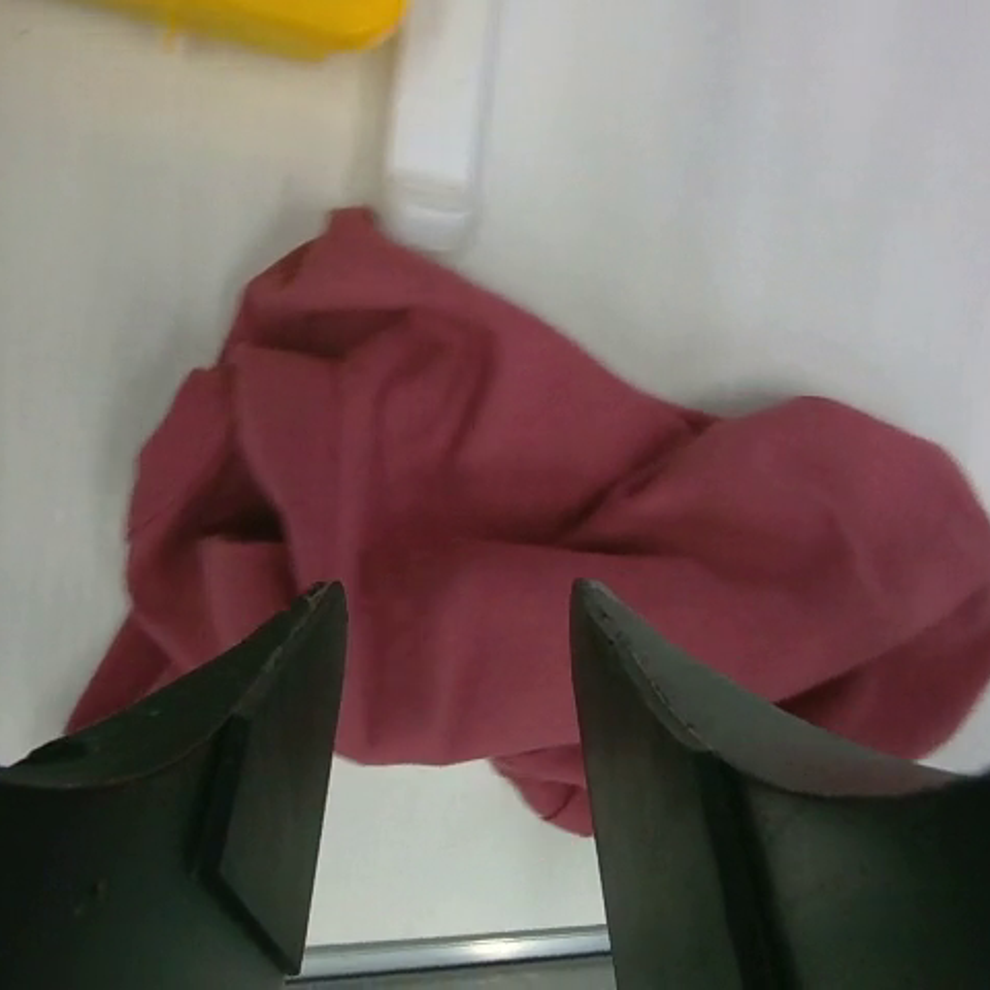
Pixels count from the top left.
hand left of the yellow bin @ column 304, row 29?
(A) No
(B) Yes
(A)

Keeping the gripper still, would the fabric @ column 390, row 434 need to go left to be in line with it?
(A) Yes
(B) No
(B)

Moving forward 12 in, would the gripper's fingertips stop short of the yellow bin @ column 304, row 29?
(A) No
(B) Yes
(A)

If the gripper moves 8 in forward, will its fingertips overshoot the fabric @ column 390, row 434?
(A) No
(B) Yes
(B)

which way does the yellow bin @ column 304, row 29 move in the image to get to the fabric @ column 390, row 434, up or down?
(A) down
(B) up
(A)

